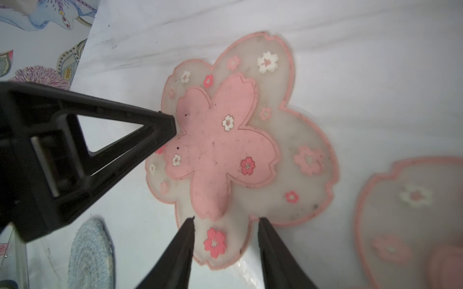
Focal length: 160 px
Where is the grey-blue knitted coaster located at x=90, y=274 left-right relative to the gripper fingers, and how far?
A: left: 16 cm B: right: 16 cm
A
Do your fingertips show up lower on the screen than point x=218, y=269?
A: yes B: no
B
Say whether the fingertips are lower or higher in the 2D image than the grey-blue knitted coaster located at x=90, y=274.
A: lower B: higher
B
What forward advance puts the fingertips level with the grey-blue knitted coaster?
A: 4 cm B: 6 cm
A
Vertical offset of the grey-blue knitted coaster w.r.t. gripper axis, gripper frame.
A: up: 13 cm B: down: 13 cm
B
